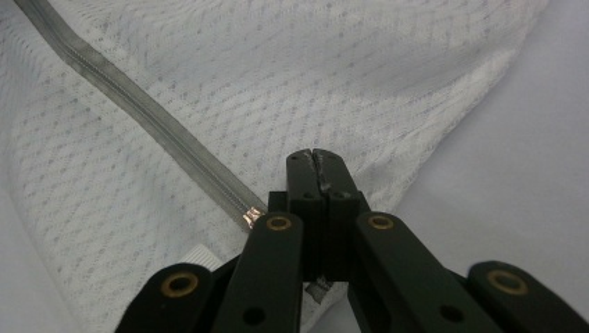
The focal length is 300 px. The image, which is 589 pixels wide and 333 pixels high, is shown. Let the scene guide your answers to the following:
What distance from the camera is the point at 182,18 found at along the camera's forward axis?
15.6cm

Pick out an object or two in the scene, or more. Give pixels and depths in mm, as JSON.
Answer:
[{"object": "zipper", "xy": [140, 113], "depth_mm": 139}]

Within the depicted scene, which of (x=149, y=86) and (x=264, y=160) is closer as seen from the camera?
(x=264, y=160)

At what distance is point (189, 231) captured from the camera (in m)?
0.103

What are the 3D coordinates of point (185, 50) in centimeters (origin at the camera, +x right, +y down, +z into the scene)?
(-5.3, -5.6, 14.6)

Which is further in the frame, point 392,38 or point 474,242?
point 392,38

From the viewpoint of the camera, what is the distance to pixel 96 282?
0.339 ft

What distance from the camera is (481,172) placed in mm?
103

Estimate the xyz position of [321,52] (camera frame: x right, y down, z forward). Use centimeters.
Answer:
(1.2, -4.9, 13.0)

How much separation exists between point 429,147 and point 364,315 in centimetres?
5.9

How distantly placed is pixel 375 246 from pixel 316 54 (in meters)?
0.095

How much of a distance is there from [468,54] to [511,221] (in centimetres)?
6.6

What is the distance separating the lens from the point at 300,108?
11.4 centimetres

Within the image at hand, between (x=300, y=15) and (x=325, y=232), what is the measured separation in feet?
0.349

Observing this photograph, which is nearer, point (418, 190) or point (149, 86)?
point (418, 190)

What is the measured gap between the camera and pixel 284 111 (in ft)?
0.381

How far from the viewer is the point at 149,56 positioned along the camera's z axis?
0.155 metres

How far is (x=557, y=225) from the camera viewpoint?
93 mm
